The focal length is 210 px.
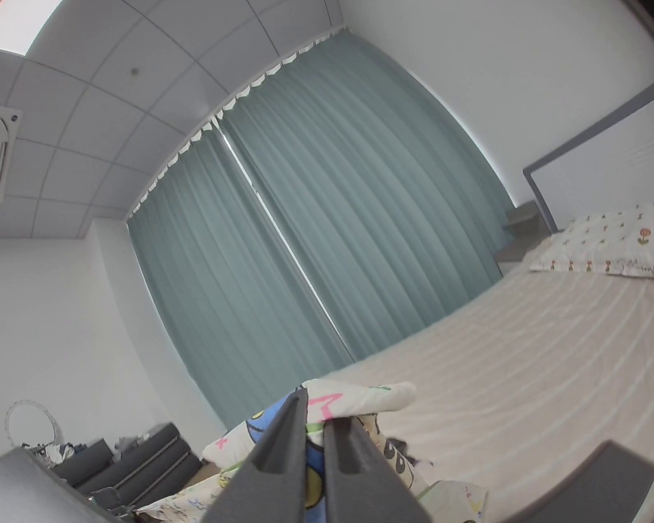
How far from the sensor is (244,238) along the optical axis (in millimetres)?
1666

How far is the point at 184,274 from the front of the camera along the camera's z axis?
1803 millimetres

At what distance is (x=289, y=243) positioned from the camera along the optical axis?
1.592m

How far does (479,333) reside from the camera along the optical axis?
74.8 cm

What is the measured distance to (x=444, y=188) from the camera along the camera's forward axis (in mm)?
1397

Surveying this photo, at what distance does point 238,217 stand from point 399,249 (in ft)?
4.241

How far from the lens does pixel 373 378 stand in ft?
3.008

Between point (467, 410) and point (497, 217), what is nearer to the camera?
point (467, 410)

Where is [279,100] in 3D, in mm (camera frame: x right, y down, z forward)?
(-391, -1452, 1625)

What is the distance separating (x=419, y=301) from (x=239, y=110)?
2.284 metres

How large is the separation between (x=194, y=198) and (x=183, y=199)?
0.158 m

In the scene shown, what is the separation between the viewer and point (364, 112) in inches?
58.60

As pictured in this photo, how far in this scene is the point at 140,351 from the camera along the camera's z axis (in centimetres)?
144.3

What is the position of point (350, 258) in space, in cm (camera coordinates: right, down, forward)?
(16.5, -2.5, 151.3)

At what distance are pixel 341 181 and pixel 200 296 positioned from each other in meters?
1.594

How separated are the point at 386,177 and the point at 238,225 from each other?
1.219 metres

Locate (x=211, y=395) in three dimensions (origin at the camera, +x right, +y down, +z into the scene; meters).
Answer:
(-1.185, 1.383, 1.745)

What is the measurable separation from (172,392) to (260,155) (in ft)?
7.742

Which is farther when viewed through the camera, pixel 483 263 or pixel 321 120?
pixel 321 120

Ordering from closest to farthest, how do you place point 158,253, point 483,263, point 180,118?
point 483,263, point 180,118, point 158,253

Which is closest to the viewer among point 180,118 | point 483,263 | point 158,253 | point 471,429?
point 471,429

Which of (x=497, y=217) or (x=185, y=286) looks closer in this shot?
(x=497, y=217)

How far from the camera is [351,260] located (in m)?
1.510
